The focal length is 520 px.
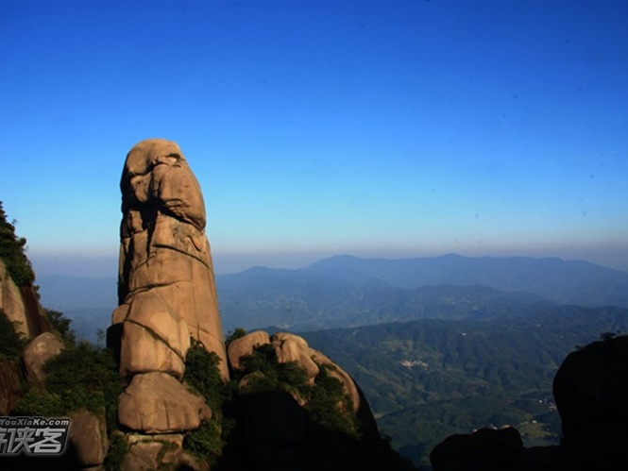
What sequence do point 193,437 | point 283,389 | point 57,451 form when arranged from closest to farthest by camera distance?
point 57,451, point 193,437, point 283,389

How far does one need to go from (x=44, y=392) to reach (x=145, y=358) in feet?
14.2

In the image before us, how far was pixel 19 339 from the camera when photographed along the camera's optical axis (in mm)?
23571

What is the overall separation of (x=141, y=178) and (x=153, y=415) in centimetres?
1380

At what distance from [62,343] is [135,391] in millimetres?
5039

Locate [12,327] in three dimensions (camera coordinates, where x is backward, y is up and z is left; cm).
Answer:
(-2357, -420, 1381)

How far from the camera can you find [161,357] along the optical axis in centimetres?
2424

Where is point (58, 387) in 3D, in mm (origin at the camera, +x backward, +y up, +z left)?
(-21838, -6452, 10863)

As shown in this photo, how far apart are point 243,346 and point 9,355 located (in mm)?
12339

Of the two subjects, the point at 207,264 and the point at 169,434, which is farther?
the point at 207,264

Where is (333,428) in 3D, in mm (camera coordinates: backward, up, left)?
(-26795, -10014, -1017)

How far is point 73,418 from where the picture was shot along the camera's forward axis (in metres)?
20.7

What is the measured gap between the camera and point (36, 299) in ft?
88.3

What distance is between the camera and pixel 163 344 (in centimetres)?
2456

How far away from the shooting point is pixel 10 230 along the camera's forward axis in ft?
92.0

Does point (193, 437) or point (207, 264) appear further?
point (207, 264)

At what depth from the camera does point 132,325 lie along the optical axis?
2427 cm

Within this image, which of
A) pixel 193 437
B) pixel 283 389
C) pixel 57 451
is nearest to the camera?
pixel 57 451

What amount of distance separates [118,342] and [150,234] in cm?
622

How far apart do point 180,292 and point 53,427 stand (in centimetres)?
930

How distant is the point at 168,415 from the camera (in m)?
22.2

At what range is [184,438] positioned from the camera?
2312 cm

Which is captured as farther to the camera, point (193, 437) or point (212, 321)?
point (212, 321)
